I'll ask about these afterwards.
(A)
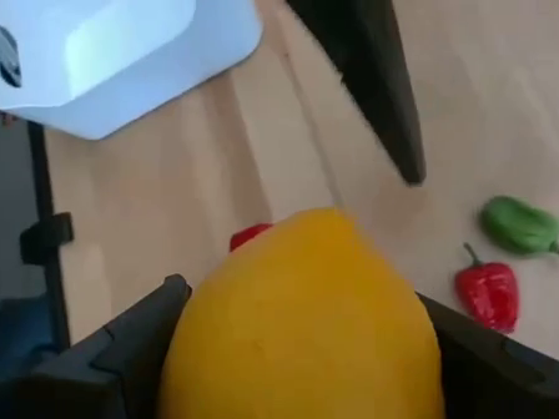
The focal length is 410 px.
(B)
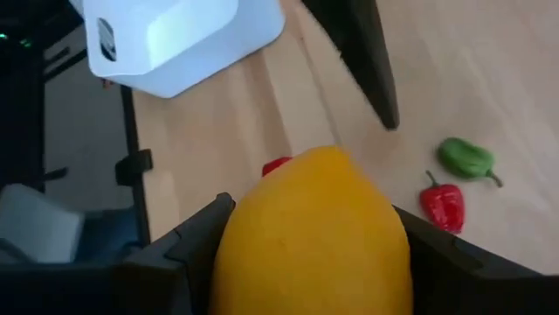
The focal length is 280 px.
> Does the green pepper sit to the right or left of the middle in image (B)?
right
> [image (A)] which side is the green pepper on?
right
